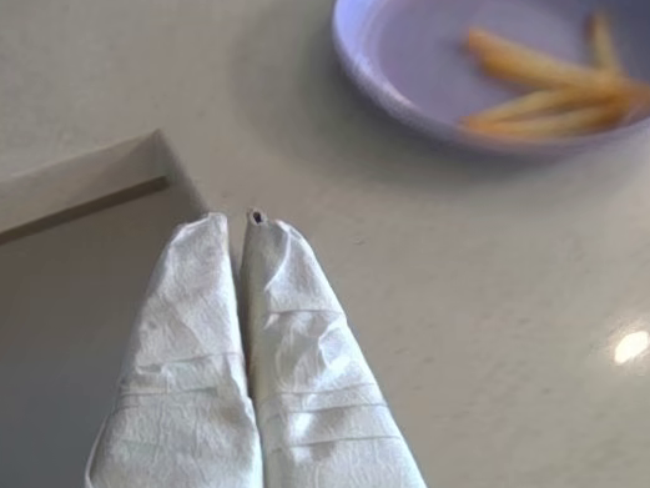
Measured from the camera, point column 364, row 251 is forty-one centimetres away.
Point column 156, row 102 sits forty-seven centimetres from the camera.
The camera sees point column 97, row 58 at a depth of forty-nine centimetres.
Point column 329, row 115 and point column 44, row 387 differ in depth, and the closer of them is point column 329, row 115.
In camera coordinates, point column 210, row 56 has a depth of fifty centimetres.
